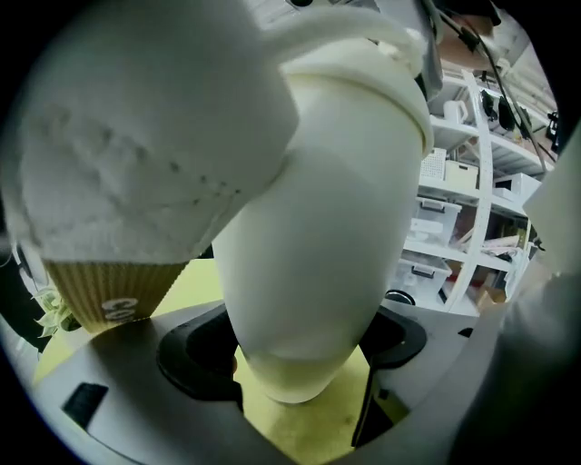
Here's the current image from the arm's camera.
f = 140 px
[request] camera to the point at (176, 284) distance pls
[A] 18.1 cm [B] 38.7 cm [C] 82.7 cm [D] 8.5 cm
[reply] A
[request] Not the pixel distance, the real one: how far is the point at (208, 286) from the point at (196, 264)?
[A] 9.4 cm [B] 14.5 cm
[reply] A
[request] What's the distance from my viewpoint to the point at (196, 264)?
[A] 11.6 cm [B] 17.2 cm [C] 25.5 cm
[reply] C
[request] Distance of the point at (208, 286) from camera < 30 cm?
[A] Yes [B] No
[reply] A
